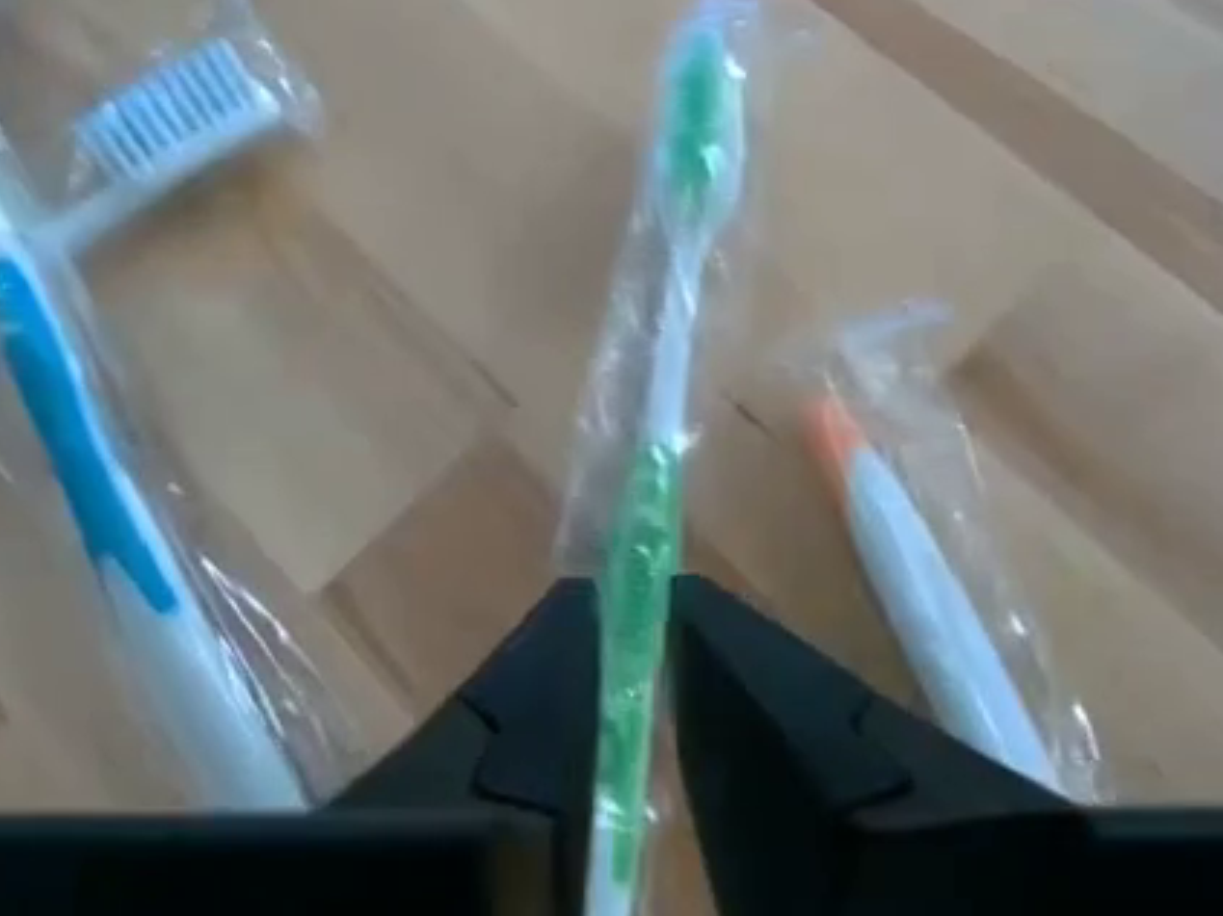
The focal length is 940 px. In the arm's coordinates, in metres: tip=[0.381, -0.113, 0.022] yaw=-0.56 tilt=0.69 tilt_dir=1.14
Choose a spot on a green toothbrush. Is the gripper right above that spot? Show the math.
Green toothbrush: at (640, 550)
Spot straight below the gripper: (650, 638)
Gap right in the picture ≈ -0.001 m
Gap up in the picture ≈ 0.013 m
Picture right, in the arm's axes = (cos(yaw), sin(yaw)) = (cos(-0.56), sin(-0.56)) = (0.847, -0.531)
Picture up, in the arm's axes = (-sin(yaw), cos(yaw)) = (0.531, 0.847)
Move = gap right * picture right + gap up * picture up = -0.001 * (0.847, -0.531) + 0.013 * (0.531, 0.847) = (0.006, 0.012) m
New position = tip + move = (0.381, -0.113) + (0.006, 0.012) = (0.387, -0.101) m
Length of the move = sqrt(0.006^2 + 0.012^2) = 0.013 m
Lined up (within 0.02 m)? 0.013 < 0.02, so yes
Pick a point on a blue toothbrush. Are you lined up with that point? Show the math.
Blue toothbrush: at (50, 362)
Spot straight below the gripper: (650, 638)
Gap right in the picture ≈ -0.085 m
Gap up in the picture ≈ 0.038 m
Picture right, in the arm's axes = (cos(yaw), sin(yaw)) = (cos(-0.56), sin(-0.56)) = (0.847, -0.531)
Picture up, in the arm's axes = (-sin(yaw), cos(yaw)) = (0.531, 0.847)
Move = gap right * picture right + gap up * picture up = -0.085 * (0.847, -0.531) + 0.038 * (0.531, 0.847) = (-0.052, 0.077) m
New position = tip + move = (0.381, -0.113) + (-0.052, 0.077) = (0.329, -0.036) m
Length of the move = sqrt((-0.052)^2 + 0.077^2) = 0.093 m
Lined up (within 0.02 m)? 0.093 >= 0.02, so no
